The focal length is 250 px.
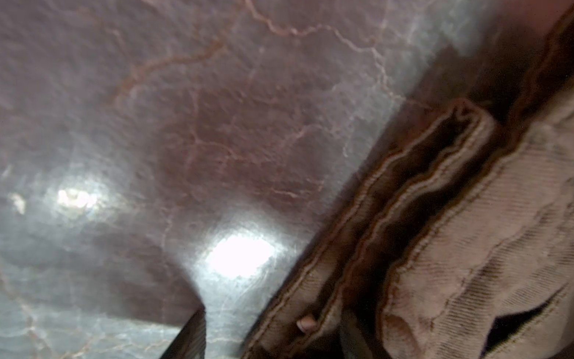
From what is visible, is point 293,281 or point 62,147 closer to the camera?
point 62,147

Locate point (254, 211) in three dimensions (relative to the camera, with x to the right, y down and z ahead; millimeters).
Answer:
(-11, 10, 81)

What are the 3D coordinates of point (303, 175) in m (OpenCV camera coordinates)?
(0.005, -0.001, 0.081)

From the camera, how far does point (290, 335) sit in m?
0.104

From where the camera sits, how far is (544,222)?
0.085 metres

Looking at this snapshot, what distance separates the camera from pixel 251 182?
7.7 centimetres

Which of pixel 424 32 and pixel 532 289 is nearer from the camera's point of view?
pixel 424 32

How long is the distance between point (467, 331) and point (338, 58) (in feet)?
0.330

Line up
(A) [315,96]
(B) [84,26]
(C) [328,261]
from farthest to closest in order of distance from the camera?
(C) [328,261], (A) [315,96], (B) [84,26]

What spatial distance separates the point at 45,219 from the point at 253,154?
5.8 centimetres

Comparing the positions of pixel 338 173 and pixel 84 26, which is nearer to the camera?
pixel 84 26

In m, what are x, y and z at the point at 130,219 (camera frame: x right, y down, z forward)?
(-0.045, 0.011, 0.070)

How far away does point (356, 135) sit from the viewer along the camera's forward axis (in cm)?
8.2

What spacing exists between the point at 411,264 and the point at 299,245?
3.7cm

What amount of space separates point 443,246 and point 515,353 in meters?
0.086

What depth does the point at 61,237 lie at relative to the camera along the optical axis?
0.065m

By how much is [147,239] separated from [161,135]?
0.102ft

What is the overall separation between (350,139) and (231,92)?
0.040 metres

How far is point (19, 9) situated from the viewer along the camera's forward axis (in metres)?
0.046

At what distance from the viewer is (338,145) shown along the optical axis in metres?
0.081

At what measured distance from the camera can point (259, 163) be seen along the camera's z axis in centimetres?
7.5

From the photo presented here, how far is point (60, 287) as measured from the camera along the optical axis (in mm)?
71

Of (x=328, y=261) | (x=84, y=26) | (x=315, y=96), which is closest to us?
(x=84, y=26)
